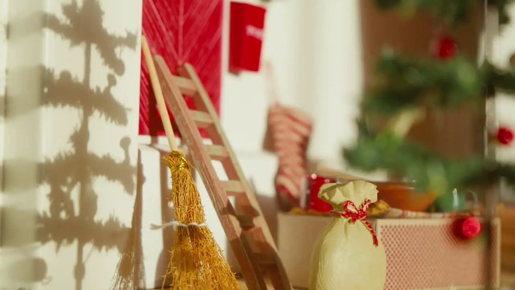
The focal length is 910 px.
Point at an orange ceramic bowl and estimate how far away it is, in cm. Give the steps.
Position in the image: (404, 196)
Edge pixels: (377, 189), (432, 203)
Size in pixels = √((432 - 377)² + (203 - 189)²) = 57 px
Physical size ≈ 2.4 cm
Depth = focal length × physical size / size in pixels = 910 × 2.4 / 57 = 38.3 cm
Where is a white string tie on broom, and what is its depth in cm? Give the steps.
Position in the image: (176, 225)
Edge pixels: (150, 226), (207, 224)
Size in pixels = √((207 - 150)² + (226 - 224)²) = 57 px
Physical size ≈ 2.1 cm
Depth = focal length × physical size / size in pixels = 910 × 2.1 / 57 = 33.5 cm
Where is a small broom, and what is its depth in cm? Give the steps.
Position in the image: (189, 216)
Edge pixels: (143, 36), (205, 288)
Size in pixels = √((205 - 143)² + (288 - 36)²) = 260 px
Physical size ≈ 9.6 cm
Depth = focal length × physical size / size in pixels = 910 × 9.6 / 260 = 33.6 cm
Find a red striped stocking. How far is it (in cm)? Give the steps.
Position in the image: (289, 148)
Edge pixels: (287, 107), (291, 199)
Size in pixels = √((291 - 287)² + (199 - 107)²) = 92 px
Physical size ≈ 4.5 cm
Depth = focal length × physical size / size in pixels = 910 × 4.5 / 92 = 44.5 cm
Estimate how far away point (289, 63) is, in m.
0.474
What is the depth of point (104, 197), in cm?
35.4
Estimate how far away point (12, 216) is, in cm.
34.1
